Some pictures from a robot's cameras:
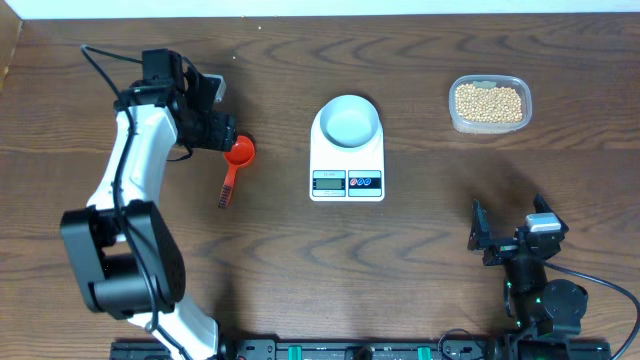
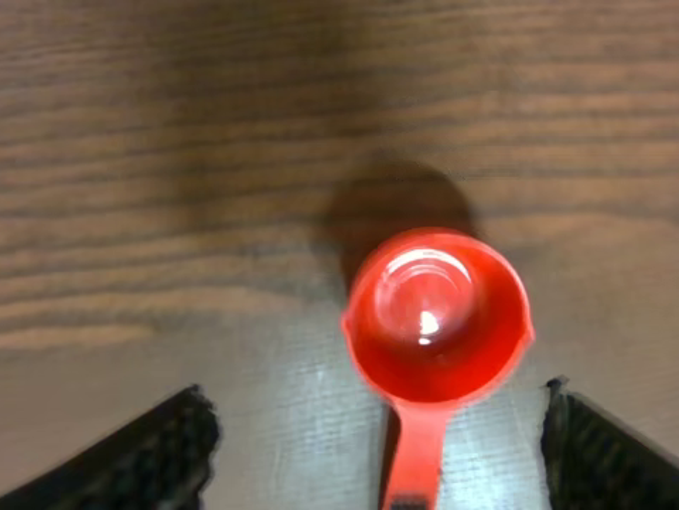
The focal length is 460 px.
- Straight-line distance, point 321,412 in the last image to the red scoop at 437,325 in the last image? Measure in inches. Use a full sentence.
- The direct distance between point 321,412 in the last image and the red scoop at 437,325 in the last image works out to 2.4 inches.
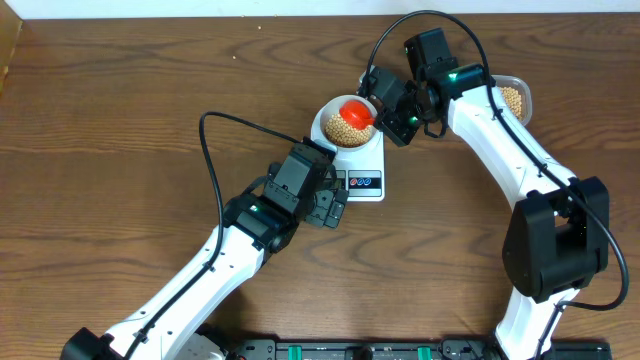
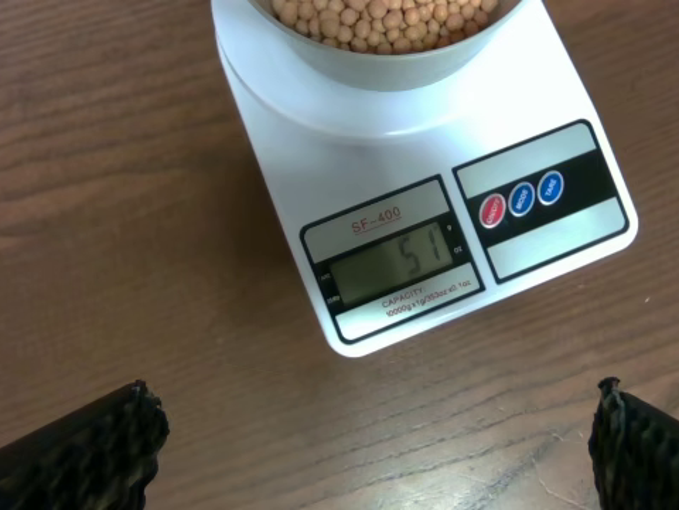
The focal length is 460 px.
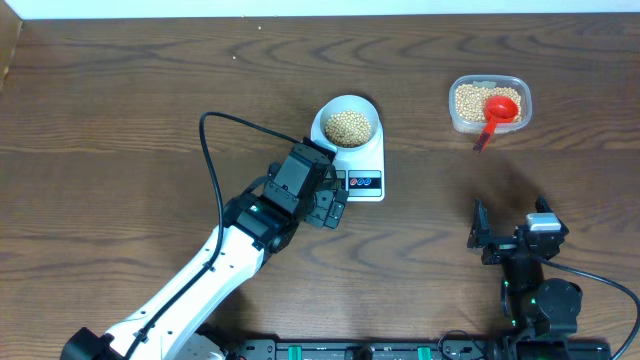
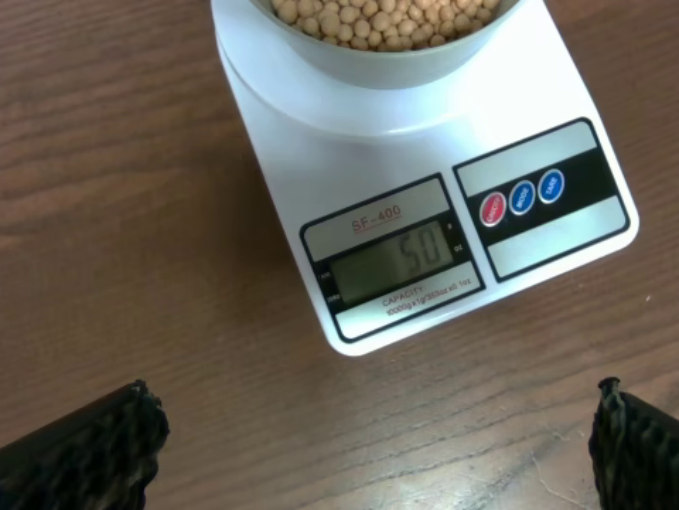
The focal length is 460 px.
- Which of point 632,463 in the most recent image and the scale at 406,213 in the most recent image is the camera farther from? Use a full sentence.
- Of point 632,463 in the most recent image and the scale at 406,213 in the most recent image, the one sitting further away is the scale at 406,213 in the most recent image.
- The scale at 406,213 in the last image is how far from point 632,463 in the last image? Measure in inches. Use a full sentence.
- A string stretched from point 632,463 in the last image to the scale at 406,213 in the last image would measure 5.4 inches.
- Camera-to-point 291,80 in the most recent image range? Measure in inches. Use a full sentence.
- The depth of point 291,80 in the most recent image is 7.7 inches.
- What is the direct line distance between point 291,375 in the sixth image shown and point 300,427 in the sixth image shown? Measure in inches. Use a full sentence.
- In the real scene, point 291,375 in the sixth image shown and point 300,427 in the sixth image shown are separated by 0.9 inches, point to point.
